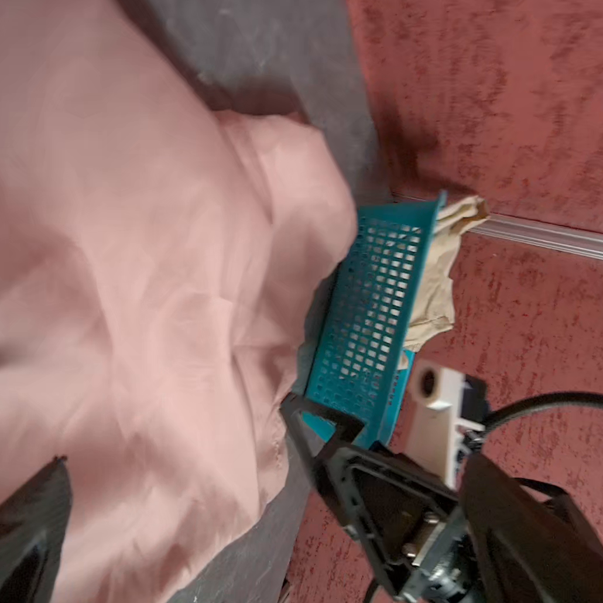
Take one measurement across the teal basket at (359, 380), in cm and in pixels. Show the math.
Actual size: about 10.3 cm
Opposite edges: (330, 300), (409, 321)
Apparent size = sqrt((409 - 330)^2 + (321 - 300)^2) = 82 px
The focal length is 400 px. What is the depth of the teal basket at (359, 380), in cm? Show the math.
Distance from the camera = focal length * actual size / apparent size = 400 * 10.3 / 82 = 50.2 cm
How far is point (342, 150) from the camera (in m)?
0.43
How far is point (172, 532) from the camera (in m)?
0.25
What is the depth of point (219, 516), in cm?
29.9
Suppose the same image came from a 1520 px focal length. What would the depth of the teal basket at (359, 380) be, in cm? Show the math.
Distance from the camera = focal length * actual size / apparent size = 1520 * 10.3 / 82 = 190.9 cm
